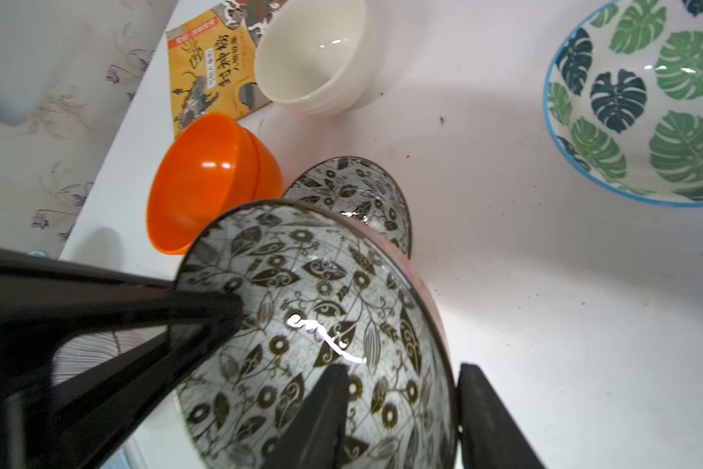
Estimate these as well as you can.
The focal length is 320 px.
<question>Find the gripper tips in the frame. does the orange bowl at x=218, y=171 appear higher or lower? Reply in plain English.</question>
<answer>The orange bowl at x=218, y=171 is higher in the frame.</answer>
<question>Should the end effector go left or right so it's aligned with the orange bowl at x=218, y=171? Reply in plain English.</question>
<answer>To center on the orange bowl at x=218, y=171, the arm must translate left.</answer>
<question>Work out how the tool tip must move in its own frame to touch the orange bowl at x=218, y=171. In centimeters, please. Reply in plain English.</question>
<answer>Using the gripper's own axes, the move from the fingertips to the orange bowl at x=218, y=171 is 17.2 cm to the left, 2.5 cm down and 22.0 cm forward.</answer>
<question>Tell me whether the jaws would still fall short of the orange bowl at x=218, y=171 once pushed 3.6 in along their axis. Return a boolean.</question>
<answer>True</answer>
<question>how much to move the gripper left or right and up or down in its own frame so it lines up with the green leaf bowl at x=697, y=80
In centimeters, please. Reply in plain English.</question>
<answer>To line the gripper up with the green leaf bowl at x=697, y=80 in its own frame, it should move 18.4 cm to the right and 6.2 cm up.</answer>
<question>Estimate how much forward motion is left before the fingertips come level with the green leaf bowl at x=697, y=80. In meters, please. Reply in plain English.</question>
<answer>In the gripper's forward direction, the gap from the tips to the green leaf bowl at x=697, y=80 measures 0.145 m.</answer>
